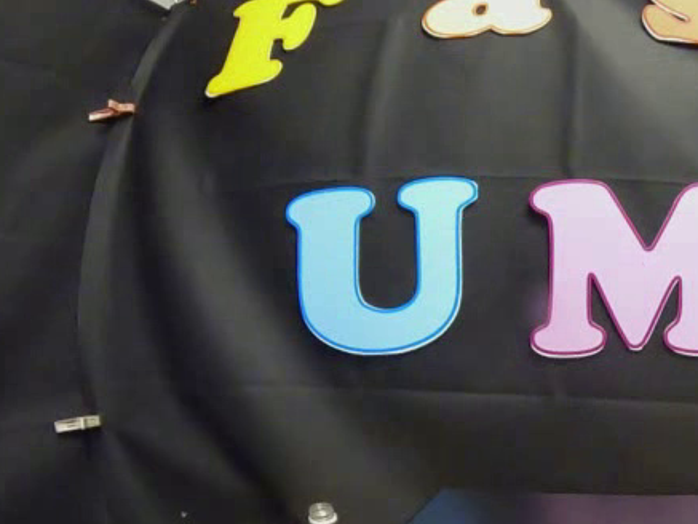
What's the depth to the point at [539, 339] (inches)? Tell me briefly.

The camera is separated from the point at [539, 339] by 28.9 inches.

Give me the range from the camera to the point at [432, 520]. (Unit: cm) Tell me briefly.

The z-distance from the camera to the point at [432, 520] is 39.1 centimetres.

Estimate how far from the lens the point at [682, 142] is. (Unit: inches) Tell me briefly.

The point at [682, 142] is at a depth of 28.0 inches.

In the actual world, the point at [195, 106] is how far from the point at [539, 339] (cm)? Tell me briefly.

A string stretched from the point at [195, 106] to the point at [539, 339] would measure 92.3 centimetres.

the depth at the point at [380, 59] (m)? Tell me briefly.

Relative to the camera, the point at [380, 59] sits at a depth of 0.941 metres.

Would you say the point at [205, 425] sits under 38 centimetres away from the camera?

no

